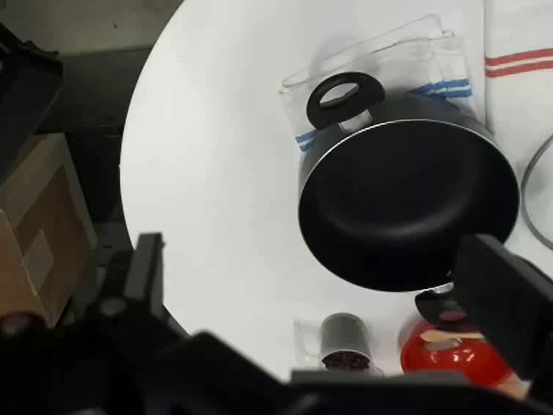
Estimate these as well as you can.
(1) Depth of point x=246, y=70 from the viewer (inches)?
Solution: The depth is 26.9 in.
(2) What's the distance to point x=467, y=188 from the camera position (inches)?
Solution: It's about 29.1 in away.
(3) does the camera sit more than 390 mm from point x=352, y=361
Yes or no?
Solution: yes
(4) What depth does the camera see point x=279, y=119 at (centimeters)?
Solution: Depth: 71.9 cm.
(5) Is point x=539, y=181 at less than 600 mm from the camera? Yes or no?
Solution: no
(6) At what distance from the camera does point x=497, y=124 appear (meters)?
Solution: Close to 0.704 m.
